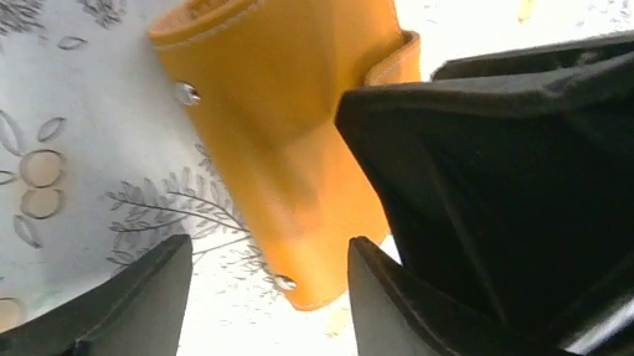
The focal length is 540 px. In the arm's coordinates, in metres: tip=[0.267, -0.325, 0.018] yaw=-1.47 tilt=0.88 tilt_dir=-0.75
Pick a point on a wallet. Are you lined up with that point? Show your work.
Wallet: at (289, 36)
Going straight down, the gripper lands at: (244, 233)
Error right in the image ~ 0.006 m
Error up in the image ~ 0.057 m
Image right, in the arm's axes = (cos(yaw), sin(yaw)) = (cos(-1.47), sin(-1.47)) = (0.101, -0.995)
Image up, in the arm's axes = (-sin(yaw), cos(yaw)) = (0.995, 0.101)
Move = error right * image right + error up * image up = 0.006 * (0.101, -0.995) + 0.057 * (0.995, 0.101) = (0.057, 0.000) m
New position = tip + move = (0.267, -0.325) + (0.057, 0.000) = (0.324, -0.325) m
Distance to move = sqrt(0.057**2 + 0.000**2) = 0.057 m
Lined up (within 0.02 m)? 0.057 >= 0.02, so no
